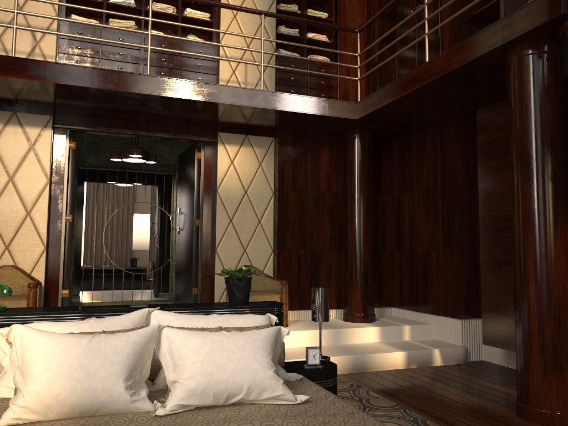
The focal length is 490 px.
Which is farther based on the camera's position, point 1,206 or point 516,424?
point 1,206

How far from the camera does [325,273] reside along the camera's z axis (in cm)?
509

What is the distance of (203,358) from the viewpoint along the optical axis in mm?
1767

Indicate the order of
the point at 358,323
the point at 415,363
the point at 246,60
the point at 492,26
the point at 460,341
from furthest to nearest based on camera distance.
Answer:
the point at 246,60 → the point at 358,323 → the point at 460,341 → the point at 415,363 → the point at 492,26

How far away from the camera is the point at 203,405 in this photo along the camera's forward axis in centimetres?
172

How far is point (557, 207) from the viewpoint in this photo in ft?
9.24

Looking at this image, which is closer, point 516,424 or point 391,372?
point 516,424

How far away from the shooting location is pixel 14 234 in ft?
13.7

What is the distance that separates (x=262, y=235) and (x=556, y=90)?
9.61 feet

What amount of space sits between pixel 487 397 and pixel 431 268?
64.5 inches

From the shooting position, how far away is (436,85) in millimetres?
3671

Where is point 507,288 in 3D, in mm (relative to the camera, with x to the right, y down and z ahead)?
(1579, 530, 3471)

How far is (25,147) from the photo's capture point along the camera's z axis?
14.0 feet

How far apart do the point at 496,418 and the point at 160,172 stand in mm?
5004

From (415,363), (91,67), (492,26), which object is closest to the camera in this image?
(492,26)

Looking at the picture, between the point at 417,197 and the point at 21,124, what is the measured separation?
3.76m

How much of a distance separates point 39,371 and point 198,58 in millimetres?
3947

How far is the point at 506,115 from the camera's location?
354 centimetres

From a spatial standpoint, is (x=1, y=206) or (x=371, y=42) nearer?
(x=1, y=206)

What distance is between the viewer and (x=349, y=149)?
497cm

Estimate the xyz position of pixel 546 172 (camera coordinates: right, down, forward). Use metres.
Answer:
(1.51, -0.24, 2.84)

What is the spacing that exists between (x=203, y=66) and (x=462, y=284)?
3255 millimetres

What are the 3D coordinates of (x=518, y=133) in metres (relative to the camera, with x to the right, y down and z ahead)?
(1.41, -0.47, 2.95)
